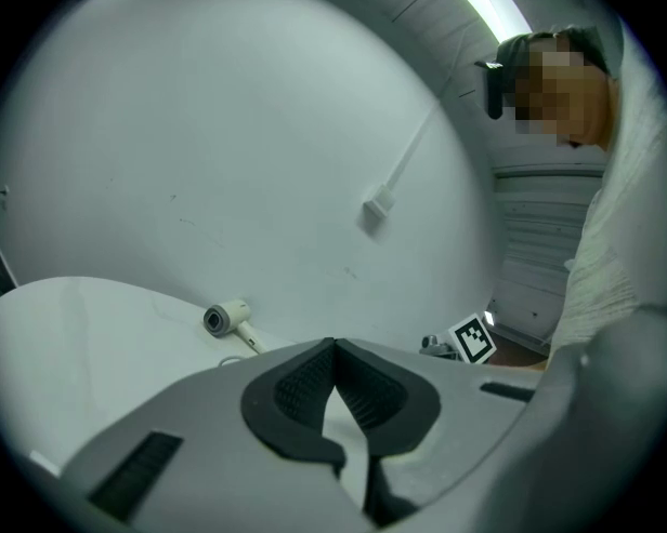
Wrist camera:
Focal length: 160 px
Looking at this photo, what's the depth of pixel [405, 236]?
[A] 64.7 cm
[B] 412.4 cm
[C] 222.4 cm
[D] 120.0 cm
A
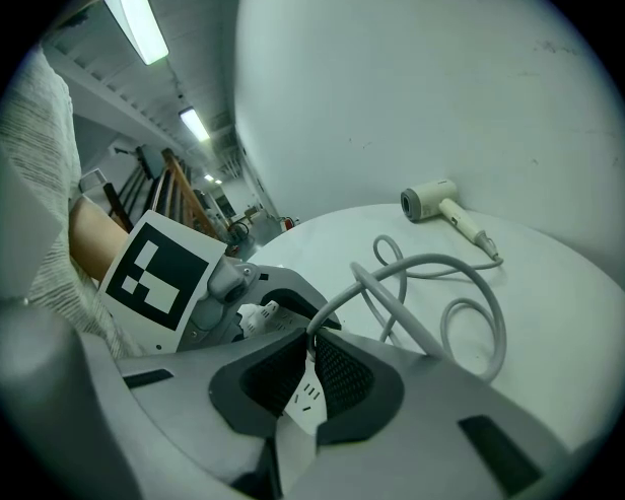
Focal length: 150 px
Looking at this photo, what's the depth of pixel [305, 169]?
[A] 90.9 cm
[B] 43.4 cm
A
